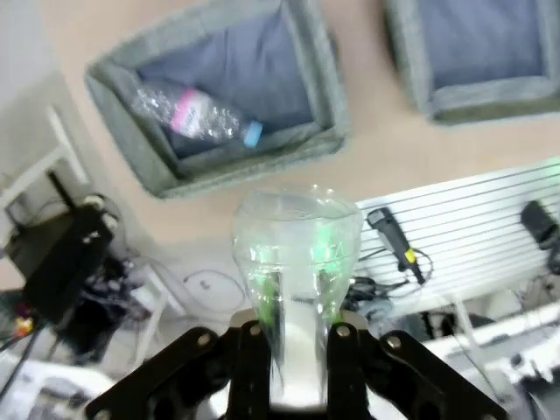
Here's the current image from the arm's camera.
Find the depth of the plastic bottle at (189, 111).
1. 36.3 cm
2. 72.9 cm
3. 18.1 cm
1.
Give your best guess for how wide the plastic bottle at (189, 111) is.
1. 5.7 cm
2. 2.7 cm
1.
